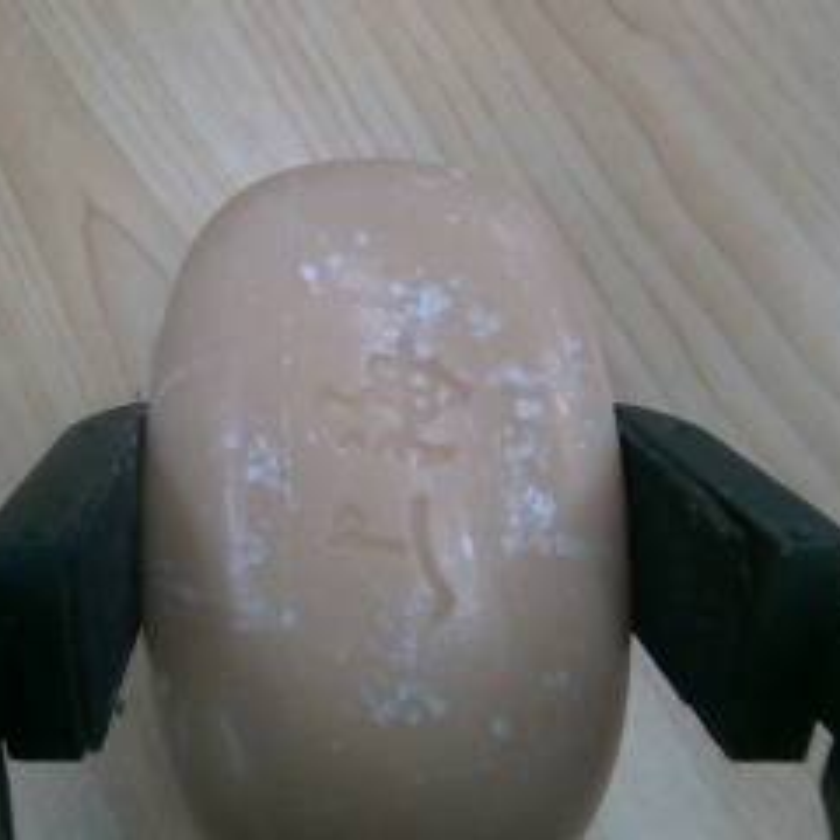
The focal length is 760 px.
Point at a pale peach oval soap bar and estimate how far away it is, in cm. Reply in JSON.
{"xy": [386, 551], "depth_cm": 7.5}
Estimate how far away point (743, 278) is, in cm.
15.8
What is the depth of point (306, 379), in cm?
8.1
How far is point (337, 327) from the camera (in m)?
0.082
